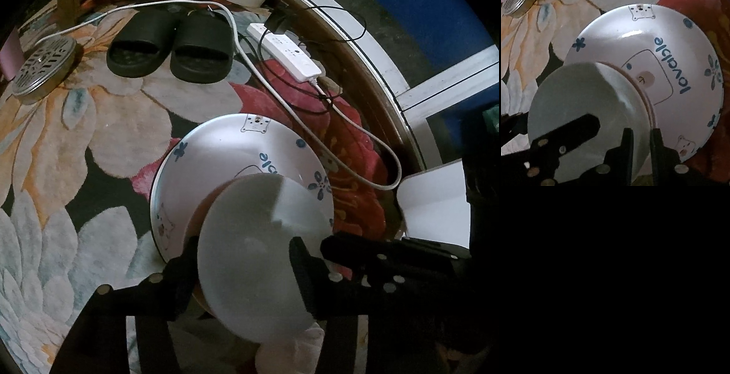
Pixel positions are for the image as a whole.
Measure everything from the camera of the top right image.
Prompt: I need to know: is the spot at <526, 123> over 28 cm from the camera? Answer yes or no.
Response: No.

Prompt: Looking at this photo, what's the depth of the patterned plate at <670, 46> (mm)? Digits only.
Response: 188

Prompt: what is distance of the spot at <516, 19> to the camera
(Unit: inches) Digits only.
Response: 15.2

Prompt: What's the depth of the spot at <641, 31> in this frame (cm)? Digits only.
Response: 20.4

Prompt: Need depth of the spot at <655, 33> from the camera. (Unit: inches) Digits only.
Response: 7.7

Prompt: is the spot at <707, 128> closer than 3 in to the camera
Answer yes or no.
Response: No.

